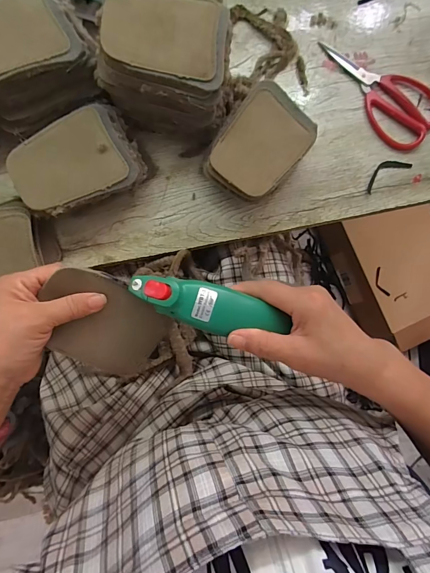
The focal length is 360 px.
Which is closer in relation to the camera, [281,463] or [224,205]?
[281,463]

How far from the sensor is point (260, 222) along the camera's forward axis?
462mm

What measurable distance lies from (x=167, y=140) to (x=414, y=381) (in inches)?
15.22

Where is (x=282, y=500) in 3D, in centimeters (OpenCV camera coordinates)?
(4.0, 12.7, 21.1)

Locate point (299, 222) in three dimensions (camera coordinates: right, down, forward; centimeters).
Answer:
(11.1, -8.3, 46.6)

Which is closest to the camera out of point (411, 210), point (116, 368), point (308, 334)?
point (308, 334)

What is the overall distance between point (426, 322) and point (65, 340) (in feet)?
3.088

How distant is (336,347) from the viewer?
0.280m

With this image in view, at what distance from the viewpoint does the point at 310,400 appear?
0.344m

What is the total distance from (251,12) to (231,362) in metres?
0.480

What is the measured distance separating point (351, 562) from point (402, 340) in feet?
2.785

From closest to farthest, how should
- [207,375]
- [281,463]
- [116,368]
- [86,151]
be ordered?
[281,463] → [116,368] → [86,151] → [207,375]

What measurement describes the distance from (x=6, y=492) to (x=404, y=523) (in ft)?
2.438

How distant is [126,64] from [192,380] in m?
0.361

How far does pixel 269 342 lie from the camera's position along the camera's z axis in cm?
28.3

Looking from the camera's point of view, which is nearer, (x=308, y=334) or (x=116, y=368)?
(x=308, y=334)

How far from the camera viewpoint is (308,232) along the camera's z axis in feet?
3.409

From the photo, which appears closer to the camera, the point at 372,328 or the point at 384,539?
the point at 384,539

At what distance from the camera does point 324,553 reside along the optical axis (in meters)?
0.193

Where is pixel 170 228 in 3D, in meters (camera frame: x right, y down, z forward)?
(-0.056, -0.073, 0.450)

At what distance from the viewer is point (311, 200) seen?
18.50 inches

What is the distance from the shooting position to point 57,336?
0.304m

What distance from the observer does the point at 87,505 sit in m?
0.262
